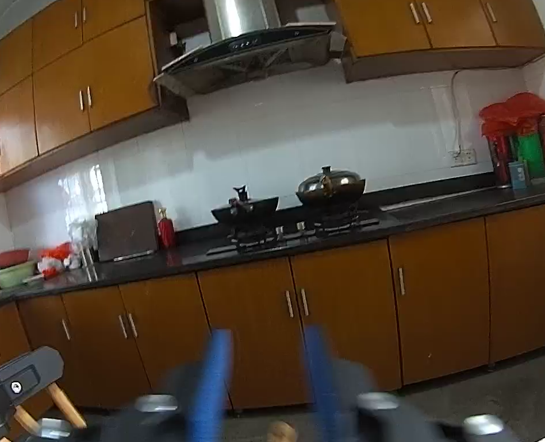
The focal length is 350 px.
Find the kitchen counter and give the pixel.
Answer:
(440, 206)

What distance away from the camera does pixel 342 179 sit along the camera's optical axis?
1.480m

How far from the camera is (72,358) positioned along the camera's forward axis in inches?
59.78

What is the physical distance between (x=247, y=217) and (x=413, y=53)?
106.9 centimetres

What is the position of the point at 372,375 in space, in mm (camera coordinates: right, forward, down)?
(420, 1332, 633)

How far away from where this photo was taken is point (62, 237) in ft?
6.892

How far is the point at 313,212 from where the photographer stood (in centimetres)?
165.2

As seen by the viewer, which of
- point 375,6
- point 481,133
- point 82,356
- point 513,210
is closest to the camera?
point 513,210

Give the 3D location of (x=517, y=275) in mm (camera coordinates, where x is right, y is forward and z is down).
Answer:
(1017, 1204, 205)

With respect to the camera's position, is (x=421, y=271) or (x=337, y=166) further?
(x=337, y=166)

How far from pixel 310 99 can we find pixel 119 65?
3.315ft

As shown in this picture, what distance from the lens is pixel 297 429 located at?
1.291 metres

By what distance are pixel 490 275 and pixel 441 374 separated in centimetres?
47.0

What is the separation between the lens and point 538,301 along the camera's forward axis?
3.925ft

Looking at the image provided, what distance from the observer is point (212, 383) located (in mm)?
87

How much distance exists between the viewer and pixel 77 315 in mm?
1479

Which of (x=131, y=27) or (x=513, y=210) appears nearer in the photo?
(x=513, y=210)

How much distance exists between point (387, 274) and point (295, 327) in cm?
41.2
